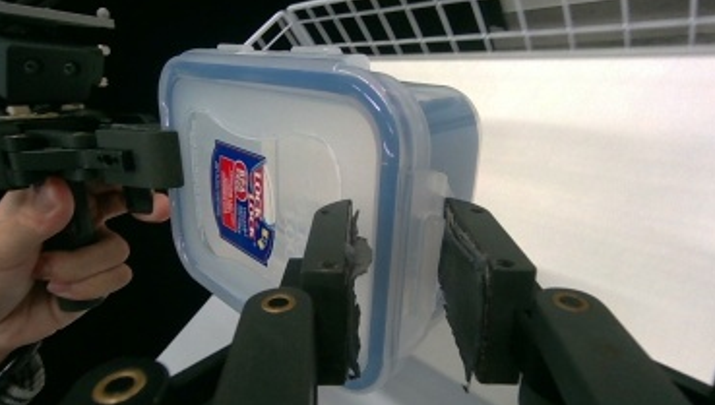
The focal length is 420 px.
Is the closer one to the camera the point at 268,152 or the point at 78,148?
the point at 268,152

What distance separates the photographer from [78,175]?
0.18m

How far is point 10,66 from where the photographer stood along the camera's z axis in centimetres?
20.4

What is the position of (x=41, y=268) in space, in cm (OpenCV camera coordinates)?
(-16.6, 3.5, 22.1)

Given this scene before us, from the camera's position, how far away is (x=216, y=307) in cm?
54.6

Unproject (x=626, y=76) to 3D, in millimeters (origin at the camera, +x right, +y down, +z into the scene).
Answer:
(128, -60, 199)

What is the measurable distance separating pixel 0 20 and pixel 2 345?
0.17 m

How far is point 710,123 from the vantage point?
0.17 metres

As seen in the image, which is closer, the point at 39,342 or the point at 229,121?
the point at 229,121

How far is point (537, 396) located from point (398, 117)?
0.191ft

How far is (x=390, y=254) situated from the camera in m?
0.10

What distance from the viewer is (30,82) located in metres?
0.21

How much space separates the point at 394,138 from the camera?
9.0cm

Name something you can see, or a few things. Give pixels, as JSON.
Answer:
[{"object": "container", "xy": [291, 190]}]

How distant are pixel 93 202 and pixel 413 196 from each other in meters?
0.21

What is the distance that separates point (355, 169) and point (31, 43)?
206 millimetres

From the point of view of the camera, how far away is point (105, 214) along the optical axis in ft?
0.79

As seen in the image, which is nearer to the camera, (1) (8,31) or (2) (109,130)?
(2) (109,130)
